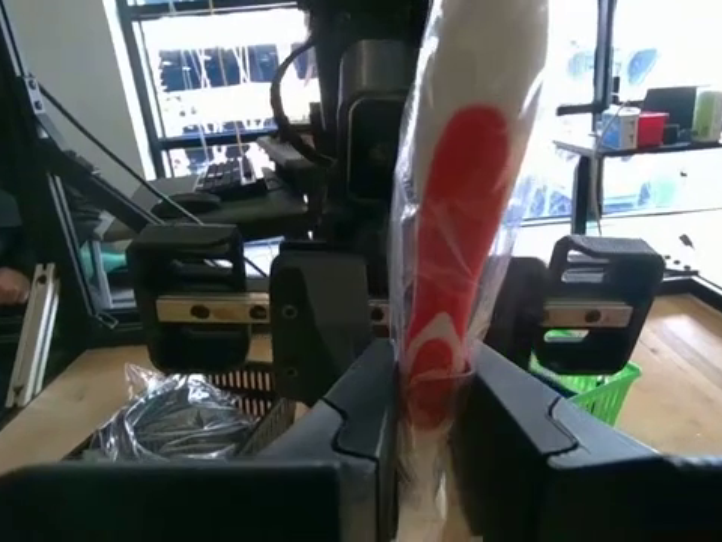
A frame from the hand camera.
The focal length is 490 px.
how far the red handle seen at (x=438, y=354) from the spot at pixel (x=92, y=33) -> Around 342.6 centimetres, point to point.
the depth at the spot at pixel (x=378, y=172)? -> It's roughly 17.8 centimetres from the lens.
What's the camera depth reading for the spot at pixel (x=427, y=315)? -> Around 7.9 centimetres.
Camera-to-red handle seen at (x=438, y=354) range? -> Roughly 8.2 centimetres from the viewpoint.
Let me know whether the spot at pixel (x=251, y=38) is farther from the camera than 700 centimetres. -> no
